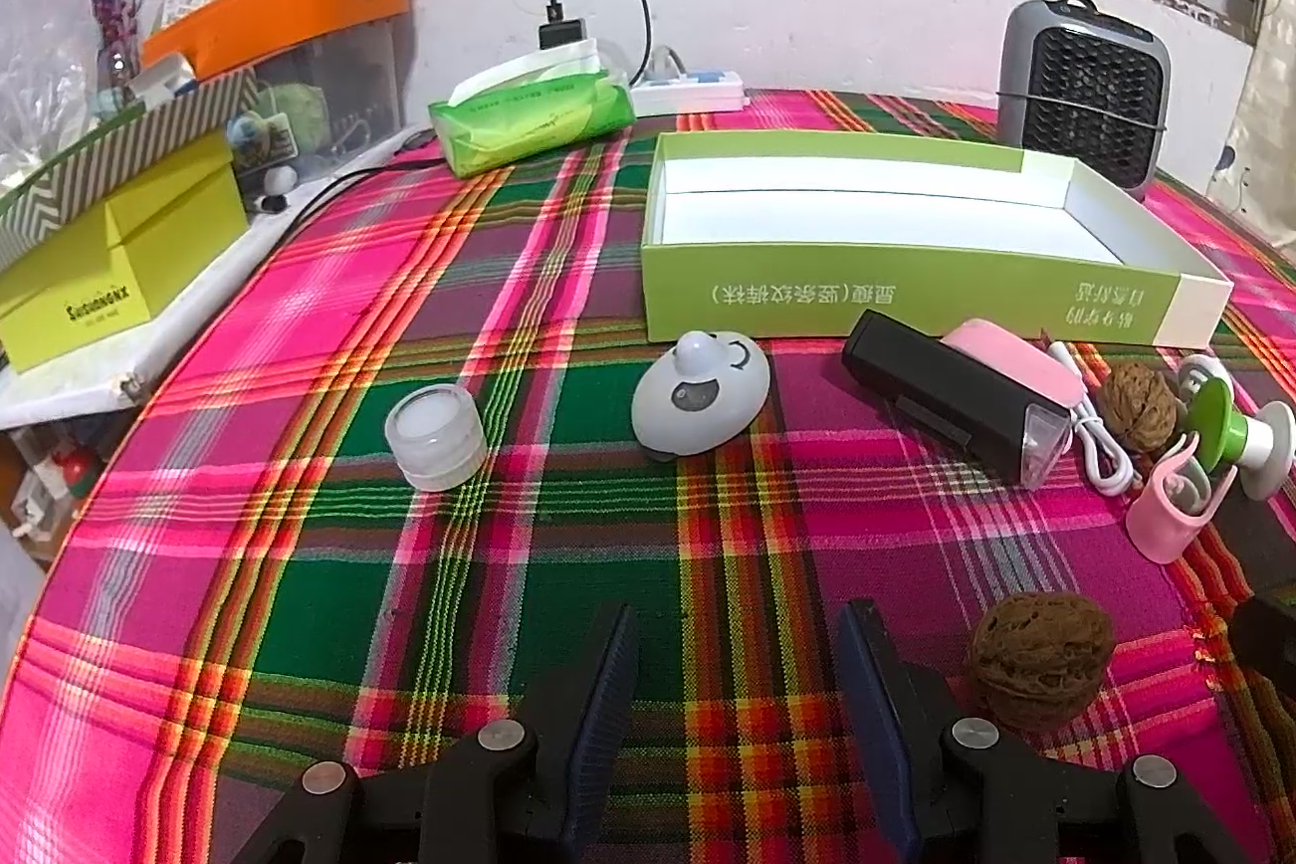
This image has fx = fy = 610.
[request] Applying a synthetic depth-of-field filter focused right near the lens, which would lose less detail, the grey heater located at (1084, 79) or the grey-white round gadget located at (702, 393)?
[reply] the grey-white round gadget
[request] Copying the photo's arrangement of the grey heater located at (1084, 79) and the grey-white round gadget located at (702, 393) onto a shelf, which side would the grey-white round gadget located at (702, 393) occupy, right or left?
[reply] left
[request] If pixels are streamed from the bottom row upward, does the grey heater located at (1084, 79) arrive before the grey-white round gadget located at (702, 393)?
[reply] no
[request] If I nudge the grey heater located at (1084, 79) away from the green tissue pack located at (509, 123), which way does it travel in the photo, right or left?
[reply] right
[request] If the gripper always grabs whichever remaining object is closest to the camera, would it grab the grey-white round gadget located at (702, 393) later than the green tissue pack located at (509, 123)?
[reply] no
